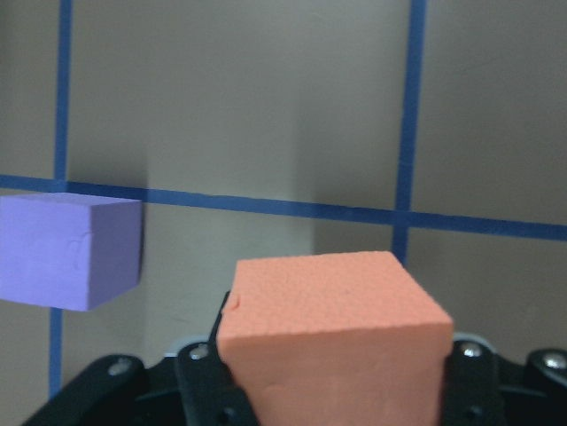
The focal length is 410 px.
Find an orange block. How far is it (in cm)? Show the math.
Position in the image: (331, 339)
Edge pixels: (217, 339), (452, 339)
Size in the image = 452 - 217 = 235 px
Physical size: about 6.2 cm
Depth = focal length * physical size / size in the image = 410 * 6.2 / 235 = 10.8 cm
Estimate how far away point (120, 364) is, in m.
0.11
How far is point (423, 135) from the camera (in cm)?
26.9
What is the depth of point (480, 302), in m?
0.26
